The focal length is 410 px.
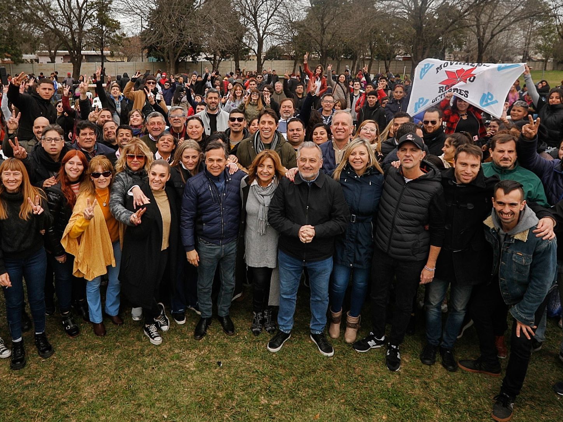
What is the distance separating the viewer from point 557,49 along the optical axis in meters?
44.9

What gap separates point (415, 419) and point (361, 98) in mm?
9571

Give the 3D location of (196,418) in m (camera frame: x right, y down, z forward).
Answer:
(-0.71, 1.75, 3.42)

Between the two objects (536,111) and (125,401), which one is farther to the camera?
(536,111)

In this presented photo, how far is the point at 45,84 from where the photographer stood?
7048 millimetres

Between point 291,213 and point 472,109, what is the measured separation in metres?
4.70

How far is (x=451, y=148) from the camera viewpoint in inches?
191

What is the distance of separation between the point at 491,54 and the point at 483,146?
41.2 meters

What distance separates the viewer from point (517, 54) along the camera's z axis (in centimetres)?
4639

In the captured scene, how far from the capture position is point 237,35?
3451 cm

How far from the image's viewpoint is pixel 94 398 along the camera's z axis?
358 centimetres

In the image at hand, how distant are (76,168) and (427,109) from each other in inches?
194

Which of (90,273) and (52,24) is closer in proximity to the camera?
(90,273)

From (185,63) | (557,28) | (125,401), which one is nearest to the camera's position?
(125,401)

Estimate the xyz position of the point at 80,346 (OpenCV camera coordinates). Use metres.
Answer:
(-2.09, 1.41, 4.23)

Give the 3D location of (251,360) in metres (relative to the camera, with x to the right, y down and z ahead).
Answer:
(-0.30, 1.51, 4.12)

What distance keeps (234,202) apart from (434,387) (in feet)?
8.60

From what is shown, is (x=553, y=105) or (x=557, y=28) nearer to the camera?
(x=553, y=105)

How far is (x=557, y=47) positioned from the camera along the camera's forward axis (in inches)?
1741

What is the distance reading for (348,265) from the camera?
4.18 metres

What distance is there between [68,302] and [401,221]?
141 inches

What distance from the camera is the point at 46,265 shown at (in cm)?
401

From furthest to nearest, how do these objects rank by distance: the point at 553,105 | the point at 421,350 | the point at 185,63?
the point at 185,63 > the point at 553,105 > the point at 421,350
